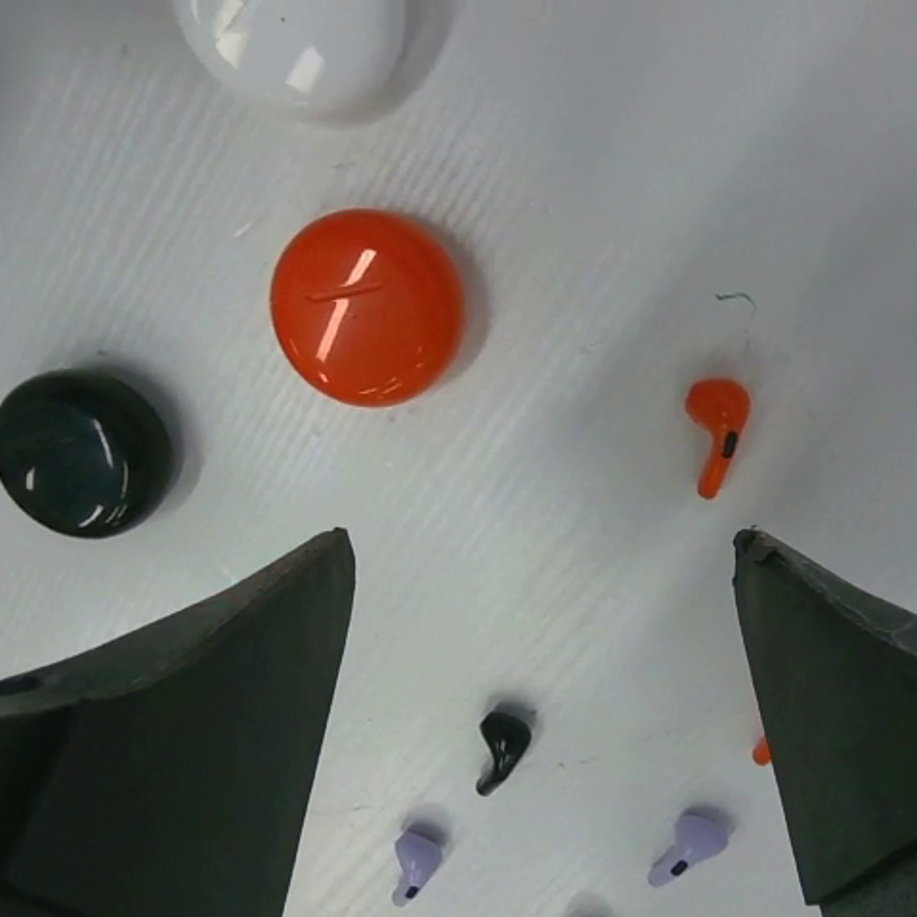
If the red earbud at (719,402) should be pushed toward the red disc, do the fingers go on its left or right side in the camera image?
right

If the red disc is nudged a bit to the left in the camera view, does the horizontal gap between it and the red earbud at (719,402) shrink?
no

